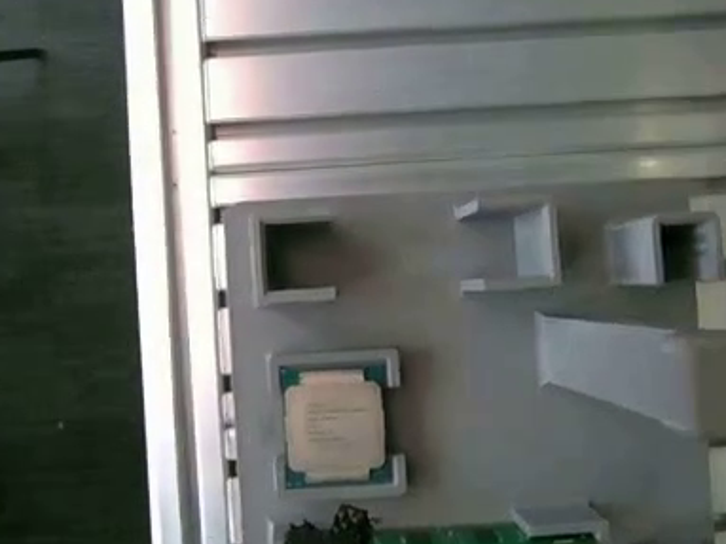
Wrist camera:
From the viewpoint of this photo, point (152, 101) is 348 mm away.
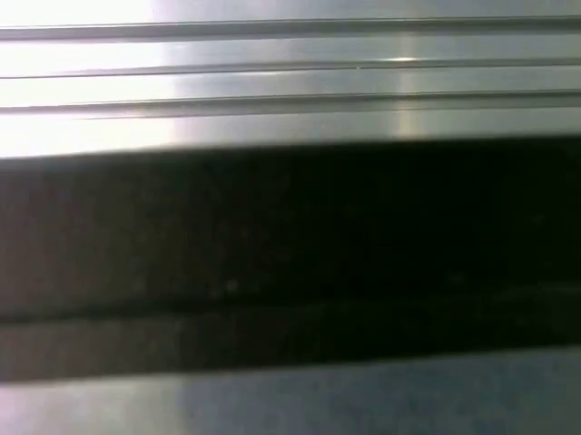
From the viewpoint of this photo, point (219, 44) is 184 mm away.
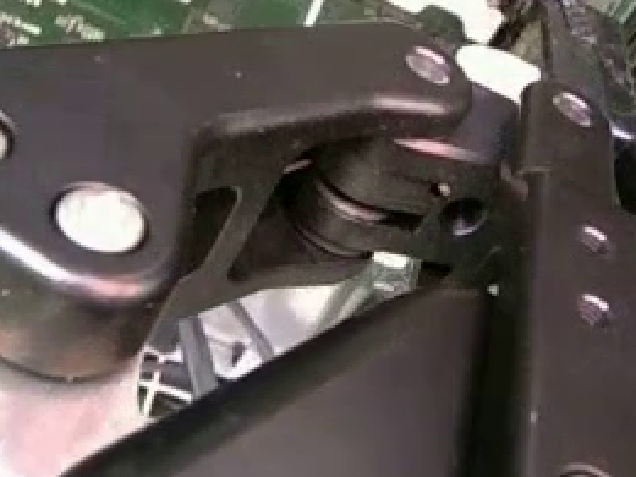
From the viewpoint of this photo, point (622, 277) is 91 mm away.
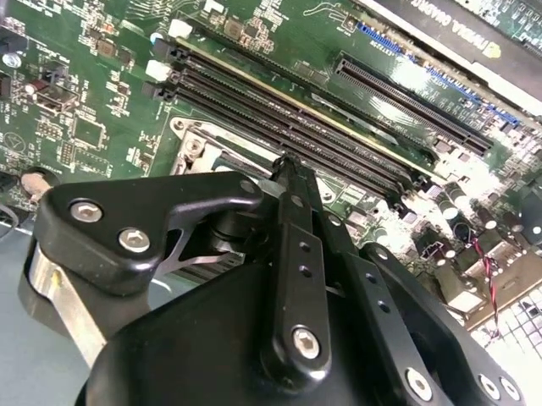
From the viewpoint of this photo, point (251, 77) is 135 mm away.
